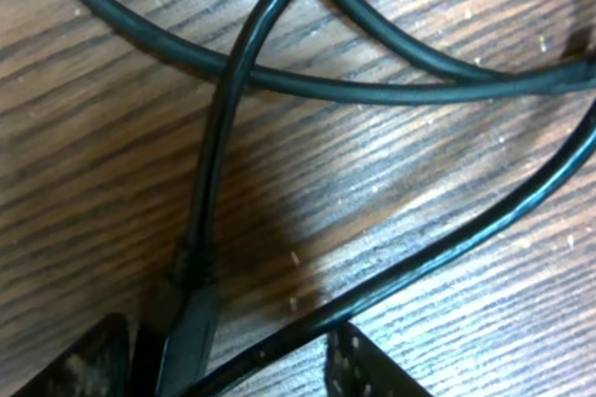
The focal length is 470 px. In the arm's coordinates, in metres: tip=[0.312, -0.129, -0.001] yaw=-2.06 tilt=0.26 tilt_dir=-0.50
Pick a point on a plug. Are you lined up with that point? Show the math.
Plug: pixel (183, 333)
Going straight down, the gripper lands at: (230, 336)
Gap right in the picture ≈ -0.009 m
Gap up in the picture ≈ 0.004 m
Picture right, in the arm's axes = (cos(yaw), sin(yaw)) = (cos(-2.06), sin(-2.06)) = (-0.470, -0.883)
Picture up, in the arm's axes = (-sin(yaw), cos(yaw)) = (0.883, -0.470)
Move = gap right × picture right + gap up × picture up = -0.009 × (-0.470, -0.883) + 0.004 × (0.883, -0.470) = (0.008, 0.006) m
Target = tip + move = (0.312, -0.129) + (0.008, 0.006) = (0.320, -0.123) m
Distance to move = √(0.008² + 0.006²) = 0.010 m
Lined up (within 0.02 m)? 0.010 < 0.02, so yes
